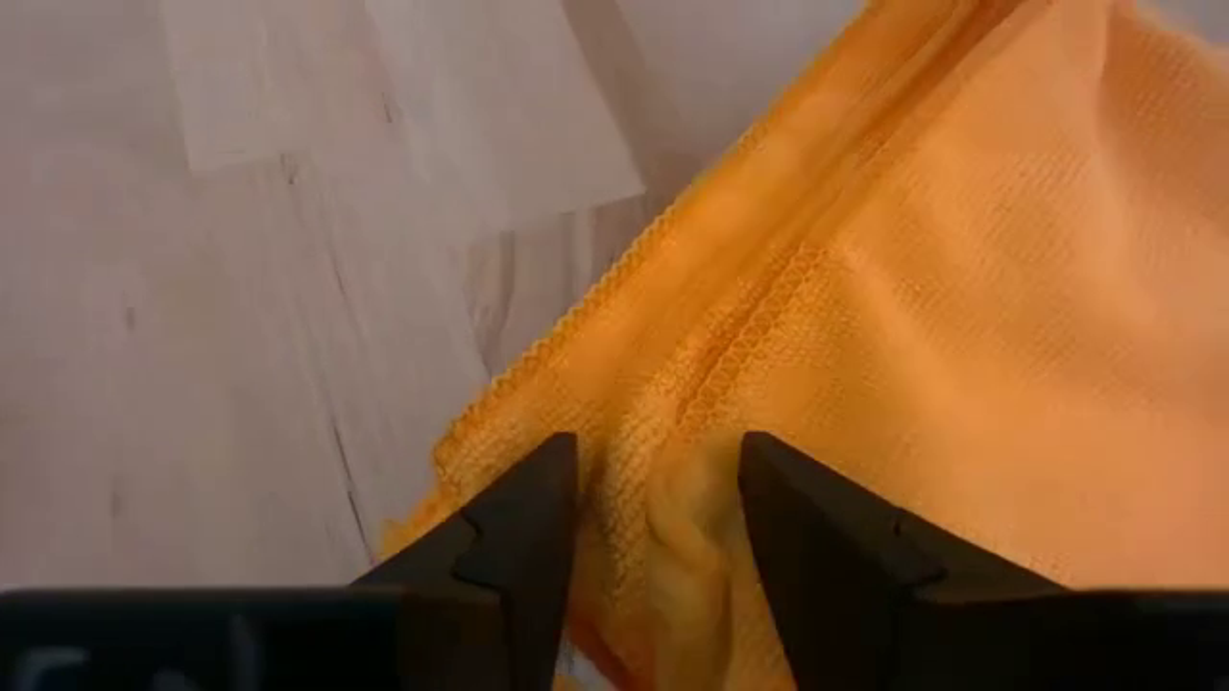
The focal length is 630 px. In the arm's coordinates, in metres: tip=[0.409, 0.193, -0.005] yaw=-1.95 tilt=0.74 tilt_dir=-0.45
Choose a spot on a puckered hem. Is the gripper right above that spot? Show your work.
Puckered hem: pixel (676, 415)
Where the gripper would land: (673, 455)
Gap right in the picture: about 0.001 m
Gap up in the picture: about 0.006 m
Picture right, in the arm's axes = (cos(yaw), sin(yaw)) = (cos(-1.95), sin(-1.95)) = (-0.370, -0.929)
Picture up, in the arm's axes = (-sin(yaw), cos(yaw)) = (0.929, -0.370)
Move = gap right * picture right + gap up * picture up = 0.001 * (-0.370, -0.929) + 0.006 * (0.929, -0.370) = (0.005, -0.003) m
Target = tip + move = (0.409, 0.193) + (0.005, -0.003) = (0.414, 0.190) m
Length of the move = sqrt(0.005^2 + (-0.003)^2) = 0.006 m
Lined up (within 0.02 m)? 0.006 < 0.02, so yes
